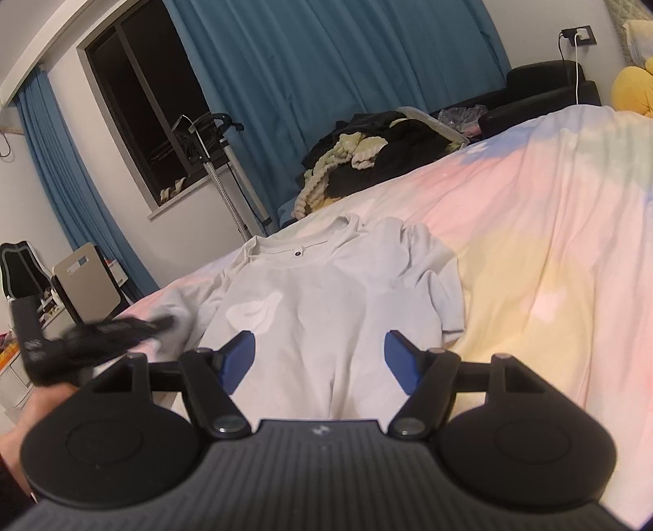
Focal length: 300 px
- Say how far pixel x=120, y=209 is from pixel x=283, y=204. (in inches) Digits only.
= 43.6
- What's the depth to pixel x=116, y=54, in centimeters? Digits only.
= 130.7
